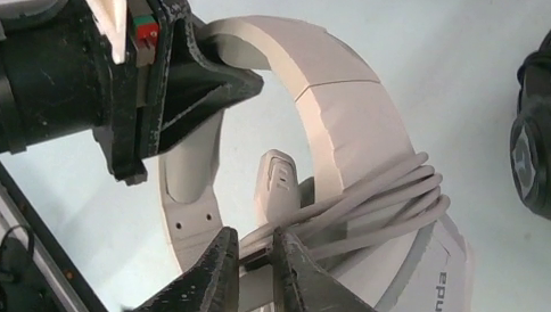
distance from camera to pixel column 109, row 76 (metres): 0.175
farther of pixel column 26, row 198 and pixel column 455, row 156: pixel column 26, row 198
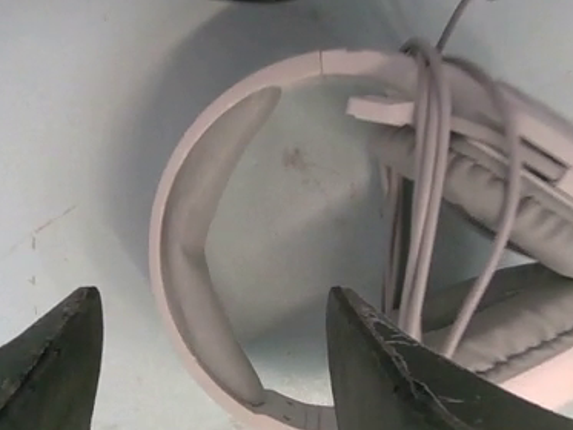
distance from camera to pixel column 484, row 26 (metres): 0.336
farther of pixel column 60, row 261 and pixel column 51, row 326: pixel column 60, row 261
